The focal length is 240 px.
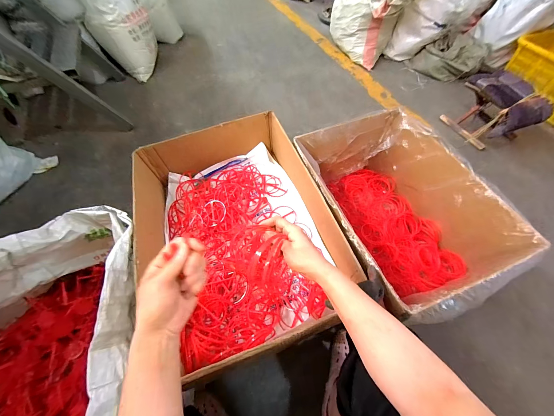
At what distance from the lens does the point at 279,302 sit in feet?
2.16

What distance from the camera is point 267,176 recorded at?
89.4 centimetres

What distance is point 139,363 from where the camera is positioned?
0.27 m

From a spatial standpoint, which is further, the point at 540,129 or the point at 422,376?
the point at 540,129

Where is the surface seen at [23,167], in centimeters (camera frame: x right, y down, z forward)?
(-106.5, -17.1, 100.4)

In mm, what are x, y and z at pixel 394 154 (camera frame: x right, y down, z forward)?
(443, -202, 897)

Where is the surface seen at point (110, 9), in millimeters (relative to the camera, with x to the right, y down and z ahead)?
(-864, -1033, 1241)

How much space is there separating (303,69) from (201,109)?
755 millimetres

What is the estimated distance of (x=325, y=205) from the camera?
619 mm

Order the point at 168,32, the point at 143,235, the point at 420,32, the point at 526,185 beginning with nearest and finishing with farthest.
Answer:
the point at 143,235
the point at 526,185
the point at 420,32
the point at 168,32

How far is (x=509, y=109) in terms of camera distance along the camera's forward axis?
1049 mm

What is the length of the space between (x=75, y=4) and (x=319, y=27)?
1470 millimetres

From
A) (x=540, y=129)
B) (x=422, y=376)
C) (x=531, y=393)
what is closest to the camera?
(x=422, y=376)

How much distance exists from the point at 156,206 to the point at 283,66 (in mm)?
1383

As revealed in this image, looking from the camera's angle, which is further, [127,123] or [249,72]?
[249,72]

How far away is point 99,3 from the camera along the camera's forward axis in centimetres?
122.1

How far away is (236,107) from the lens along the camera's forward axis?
137.9 centimetres

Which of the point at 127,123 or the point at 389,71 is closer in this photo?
the point at 127,123

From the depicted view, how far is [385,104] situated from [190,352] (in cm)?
152.7

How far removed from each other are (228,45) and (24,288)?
1.74 m

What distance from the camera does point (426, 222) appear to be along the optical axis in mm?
857

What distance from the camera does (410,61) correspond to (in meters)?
1.59

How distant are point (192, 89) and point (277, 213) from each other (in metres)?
1.04
